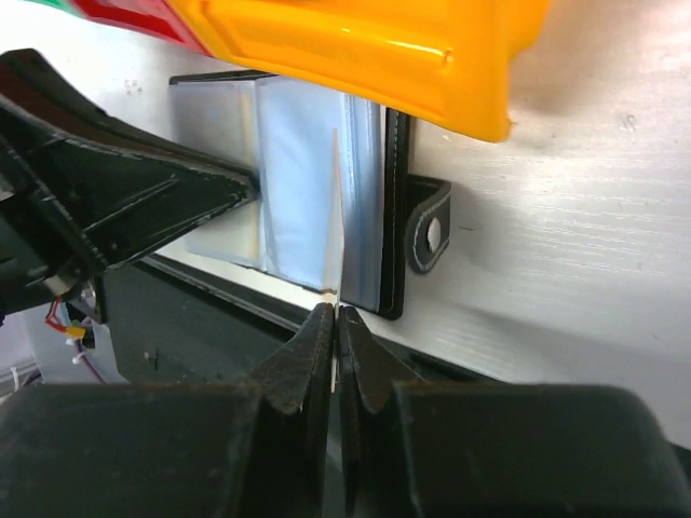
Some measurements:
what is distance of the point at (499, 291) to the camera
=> Around 149 mm.
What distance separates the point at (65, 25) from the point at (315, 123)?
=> Around 278 mm.
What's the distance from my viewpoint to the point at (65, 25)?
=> Around 322 mm.
